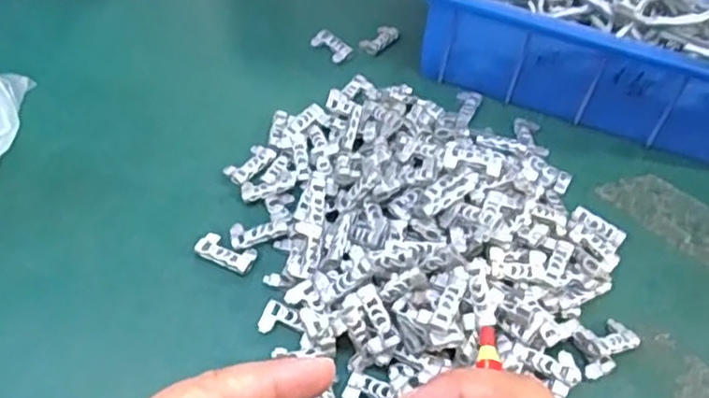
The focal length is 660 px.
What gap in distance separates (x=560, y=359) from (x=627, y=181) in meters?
0.145

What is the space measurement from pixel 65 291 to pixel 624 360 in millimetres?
278

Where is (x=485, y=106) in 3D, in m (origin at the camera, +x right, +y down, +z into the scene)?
(0.087, -0.061, 0.435)

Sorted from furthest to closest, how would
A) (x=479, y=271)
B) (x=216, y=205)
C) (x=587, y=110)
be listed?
(x=587, y=110) → (x=216, y=205) → (x=479, y=271)

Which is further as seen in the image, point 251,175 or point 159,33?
point 159,33

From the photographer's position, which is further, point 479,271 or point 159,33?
point 159,33

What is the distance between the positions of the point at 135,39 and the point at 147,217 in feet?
0.516

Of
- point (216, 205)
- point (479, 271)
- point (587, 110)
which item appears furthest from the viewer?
point (587, 110)

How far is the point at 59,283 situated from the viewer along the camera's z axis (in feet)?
1.074

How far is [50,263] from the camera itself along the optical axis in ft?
1.092

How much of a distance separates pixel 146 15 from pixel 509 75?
25.8cm

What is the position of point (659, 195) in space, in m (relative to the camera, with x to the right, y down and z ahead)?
(0.185, -0.002, 0.399)

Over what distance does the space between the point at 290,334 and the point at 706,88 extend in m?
0.276

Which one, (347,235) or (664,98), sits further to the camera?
(664,98)

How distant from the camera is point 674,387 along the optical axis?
320 millimetres

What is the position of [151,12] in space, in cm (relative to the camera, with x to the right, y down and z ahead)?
(-14.6, -13.4, 47.6)

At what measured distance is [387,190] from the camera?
0.347 meters

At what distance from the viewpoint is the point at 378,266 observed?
0.314m

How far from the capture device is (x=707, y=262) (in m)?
0.370

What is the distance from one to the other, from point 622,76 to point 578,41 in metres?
0.035

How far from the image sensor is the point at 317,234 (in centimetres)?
33.8

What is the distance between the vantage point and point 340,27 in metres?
0.488

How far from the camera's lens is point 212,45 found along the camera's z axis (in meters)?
0.459
